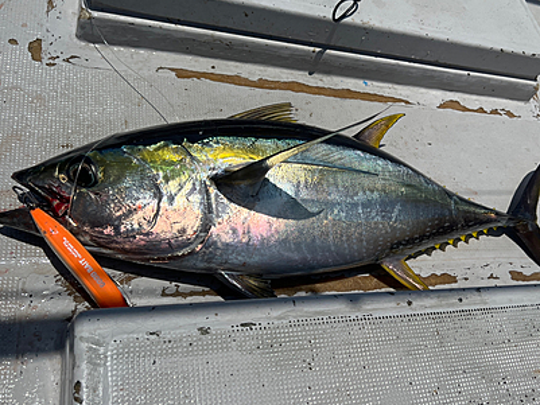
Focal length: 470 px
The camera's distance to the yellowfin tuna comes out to 81.1cm.
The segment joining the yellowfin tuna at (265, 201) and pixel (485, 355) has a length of 46.2cm.
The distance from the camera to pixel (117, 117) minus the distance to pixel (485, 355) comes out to 16.1cm.
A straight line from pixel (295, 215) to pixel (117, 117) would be 43.7cm long.
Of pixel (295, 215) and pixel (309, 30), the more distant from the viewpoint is pixel (309, 30).
